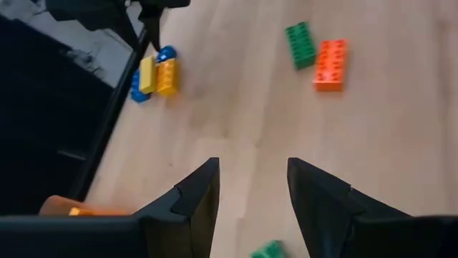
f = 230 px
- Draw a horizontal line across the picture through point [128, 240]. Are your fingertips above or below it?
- The fingertips appear above point [128, 240] in the picture.
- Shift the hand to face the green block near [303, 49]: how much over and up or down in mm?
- The offset is 85mm to the right and 53mm up.
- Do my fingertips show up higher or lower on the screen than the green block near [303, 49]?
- The fingertips are lower in the camera image.
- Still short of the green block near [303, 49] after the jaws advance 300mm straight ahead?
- no
